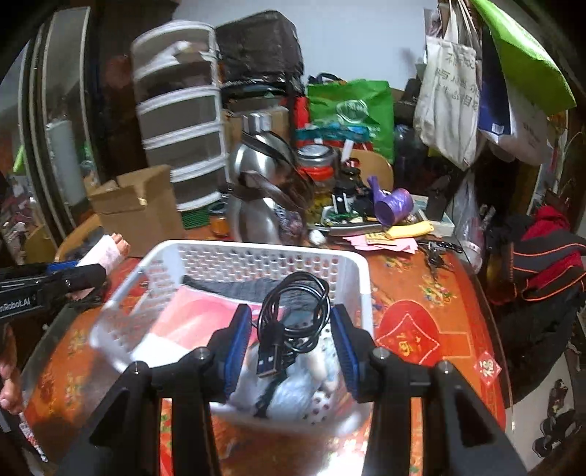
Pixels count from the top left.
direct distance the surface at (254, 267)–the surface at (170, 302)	12.6 cm.
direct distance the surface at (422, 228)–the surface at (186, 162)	59.4 cm.
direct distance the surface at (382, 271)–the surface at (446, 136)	47.0 cm.
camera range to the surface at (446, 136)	47.4 cm.
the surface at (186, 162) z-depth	49.0 cm.
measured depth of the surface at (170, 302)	24.1 cm.
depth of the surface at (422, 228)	45.5 cm.
